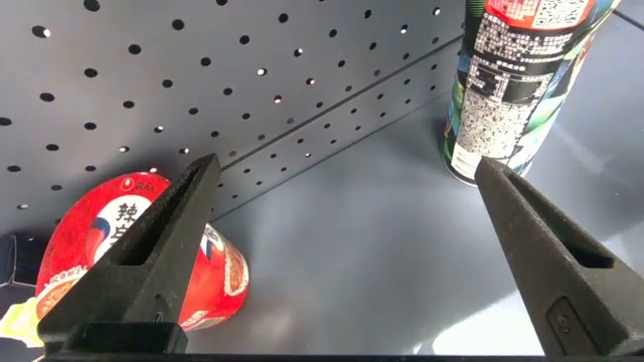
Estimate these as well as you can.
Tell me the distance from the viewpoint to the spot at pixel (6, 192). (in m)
Approx. 0.184 meters
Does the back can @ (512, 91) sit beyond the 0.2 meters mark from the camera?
Nope
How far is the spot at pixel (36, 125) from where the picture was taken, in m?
Approx. 0.165 meters
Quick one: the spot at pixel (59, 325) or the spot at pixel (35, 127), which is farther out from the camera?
The spot at pixel (35, 127)
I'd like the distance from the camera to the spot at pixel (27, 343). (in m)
Approx. 0.235 meters
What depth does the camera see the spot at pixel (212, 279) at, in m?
Approx. 0.204 meters
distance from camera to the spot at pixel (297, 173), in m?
Approx. 0.293 meters
